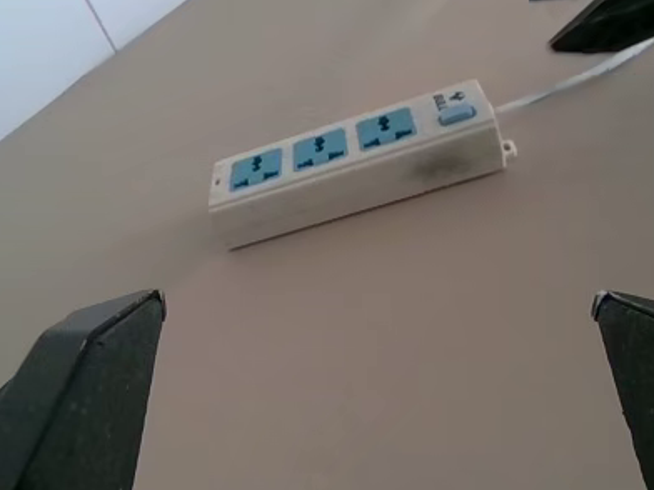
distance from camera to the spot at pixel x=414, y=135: 384 millimeters
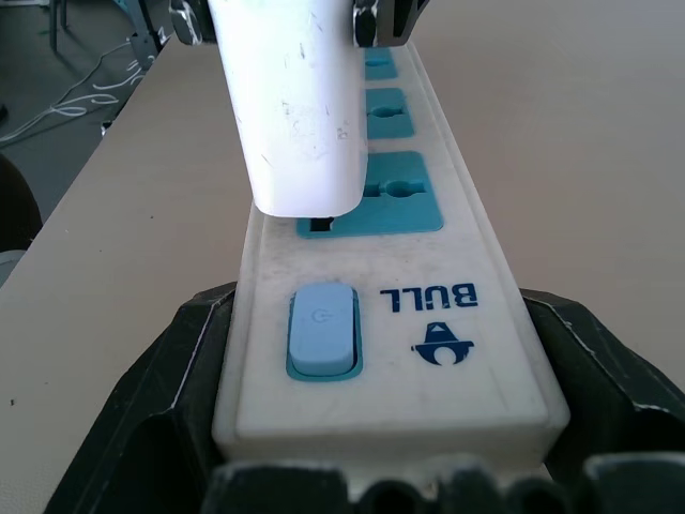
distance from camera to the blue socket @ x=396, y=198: 102 millimeters
